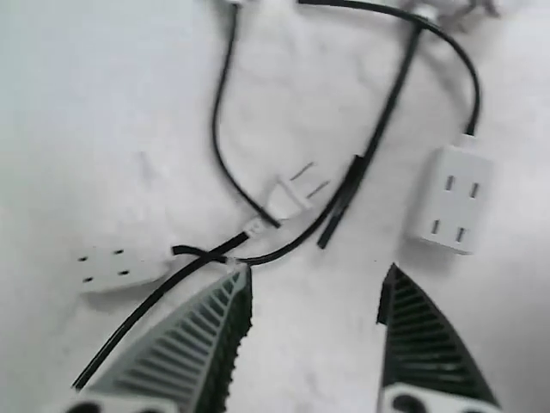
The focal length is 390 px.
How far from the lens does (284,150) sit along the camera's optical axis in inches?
8.27

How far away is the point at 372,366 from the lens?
20.9cm

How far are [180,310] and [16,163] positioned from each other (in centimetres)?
19.3

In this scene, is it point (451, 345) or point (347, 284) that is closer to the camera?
point (451, 345)

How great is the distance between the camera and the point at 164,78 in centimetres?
21.7

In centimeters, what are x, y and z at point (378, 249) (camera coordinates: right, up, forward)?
(5.4, -2.3, 20.6)

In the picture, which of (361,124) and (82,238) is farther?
(82,238)

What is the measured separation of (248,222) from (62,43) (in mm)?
149

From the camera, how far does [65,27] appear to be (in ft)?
0.73

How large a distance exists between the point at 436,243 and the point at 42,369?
241 mm

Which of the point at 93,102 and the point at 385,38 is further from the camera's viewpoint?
the point at 93,102

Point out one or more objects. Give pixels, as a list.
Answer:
- black cord (213,138)

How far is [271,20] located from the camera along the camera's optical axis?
0.21 m

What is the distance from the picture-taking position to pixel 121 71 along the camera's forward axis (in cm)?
22.0

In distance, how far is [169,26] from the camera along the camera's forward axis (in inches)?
8.43

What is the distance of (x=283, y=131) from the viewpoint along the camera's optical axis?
0.21m

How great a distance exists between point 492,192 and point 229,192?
0.14 m

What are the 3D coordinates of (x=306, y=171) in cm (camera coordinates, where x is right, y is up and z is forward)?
(1.6, 1.9, 20.9)
